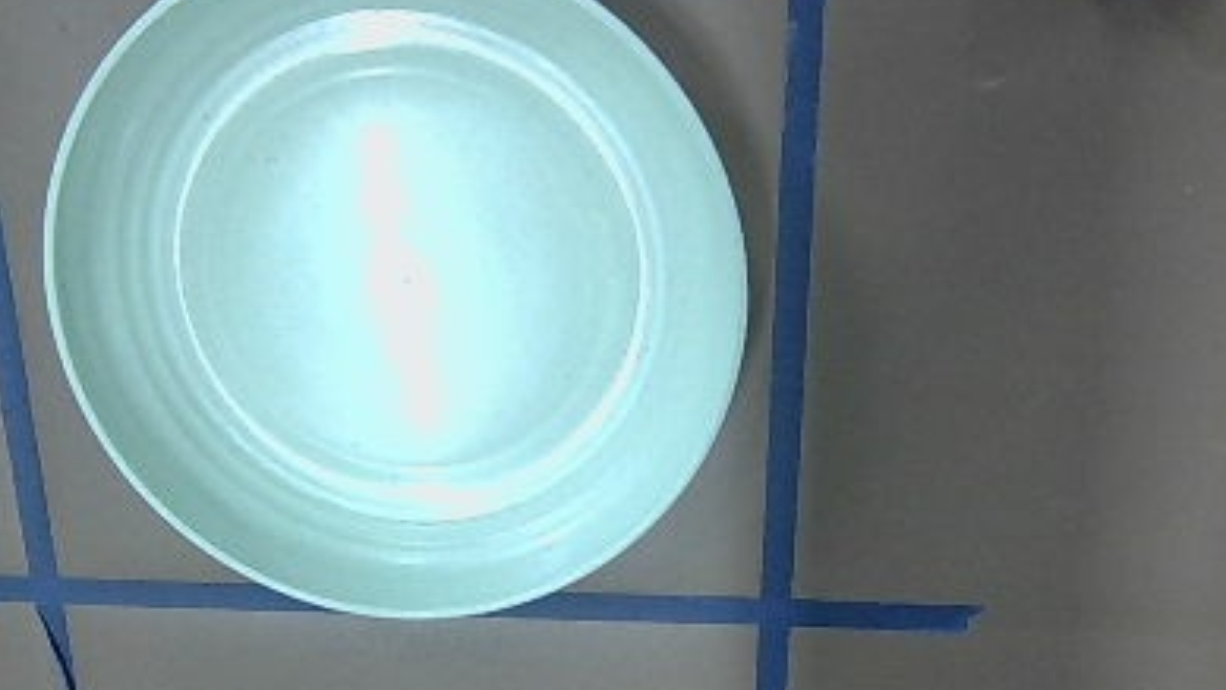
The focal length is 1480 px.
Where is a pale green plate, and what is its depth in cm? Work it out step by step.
Location: (395, 272)
Edge pixels: (45, 272), (748, 272)
Size in the image = 748 - 45 = 703 px
Real size ≈ 19.6 cm
Distance from the camera = focal length × real size / size in the image = 1480 × 19.6 / 703 = 41.3 cm
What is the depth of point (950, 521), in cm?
44.6
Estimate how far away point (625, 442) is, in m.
0.429
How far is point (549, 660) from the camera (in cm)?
47.6
